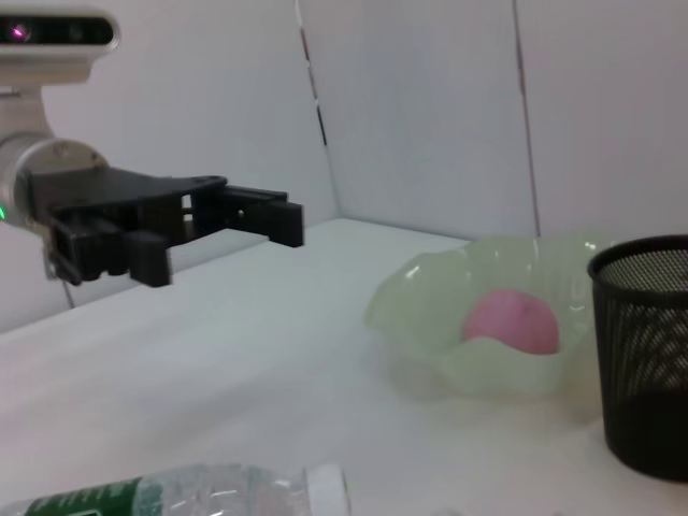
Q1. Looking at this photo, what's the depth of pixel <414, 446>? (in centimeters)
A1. Roughly 39.8 centimeters.

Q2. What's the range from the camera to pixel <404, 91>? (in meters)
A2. Roughly 0.785 meters.

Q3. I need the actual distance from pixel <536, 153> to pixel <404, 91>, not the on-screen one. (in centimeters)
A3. Roughly 20.7 centimeters.

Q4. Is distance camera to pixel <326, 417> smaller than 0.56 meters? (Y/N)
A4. Y.

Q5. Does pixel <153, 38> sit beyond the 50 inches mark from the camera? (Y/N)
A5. N.

